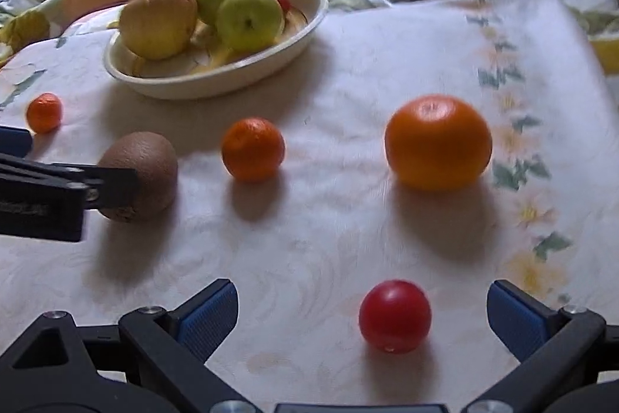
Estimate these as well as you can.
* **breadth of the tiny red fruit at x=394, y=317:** 0.030 m
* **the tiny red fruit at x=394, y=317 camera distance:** 0.170 m
